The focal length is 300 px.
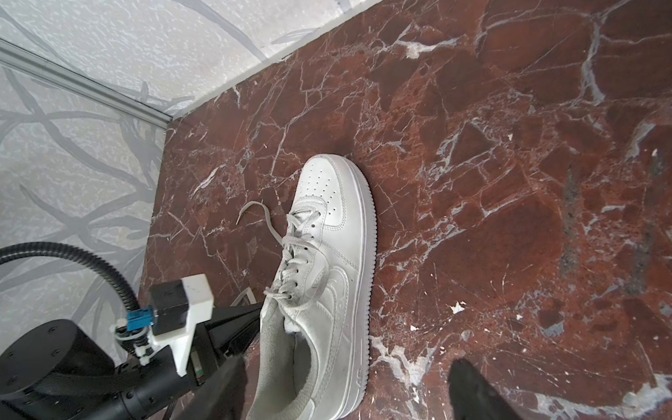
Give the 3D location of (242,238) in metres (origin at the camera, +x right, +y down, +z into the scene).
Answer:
(-0.156, 0.044, 0.509)

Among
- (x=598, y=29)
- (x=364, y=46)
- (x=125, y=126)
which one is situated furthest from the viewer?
(x=125, y=126)

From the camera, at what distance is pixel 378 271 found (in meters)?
0.348

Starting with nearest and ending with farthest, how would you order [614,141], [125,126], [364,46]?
[614,141]
[364,46]
[125,126]

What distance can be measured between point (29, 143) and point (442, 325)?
83.7 cm

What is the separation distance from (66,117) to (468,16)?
32.44 inches

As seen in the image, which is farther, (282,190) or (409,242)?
(282,190)

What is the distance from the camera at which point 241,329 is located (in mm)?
328

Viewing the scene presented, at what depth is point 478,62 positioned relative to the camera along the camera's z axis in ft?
1.060

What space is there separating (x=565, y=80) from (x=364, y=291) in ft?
0.910

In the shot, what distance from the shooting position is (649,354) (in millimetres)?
210

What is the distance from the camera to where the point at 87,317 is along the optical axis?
67.4 cm

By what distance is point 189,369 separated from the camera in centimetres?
29.2

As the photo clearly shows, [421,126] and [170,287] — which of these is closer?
[170,287]

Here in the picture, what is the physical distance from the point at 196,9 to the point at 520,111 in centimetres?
53.0

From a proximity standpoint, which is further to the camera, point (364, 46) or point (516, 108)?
point (364, 46)

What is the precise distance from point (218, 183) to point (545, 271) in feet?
1.759

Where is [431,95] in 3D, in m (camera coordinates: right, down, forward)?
(0.114, -0.127, 0.349)

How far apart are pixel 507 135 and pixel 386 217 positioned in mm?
150

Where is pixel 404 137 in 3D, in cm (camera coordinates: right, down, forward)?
(8.4, -8.3, 36.1)

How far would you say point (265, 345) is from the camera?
30.0 centimetres

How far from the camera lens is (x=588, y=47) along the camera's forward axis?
10.40 inches

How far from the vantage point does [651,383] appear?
0.207 m
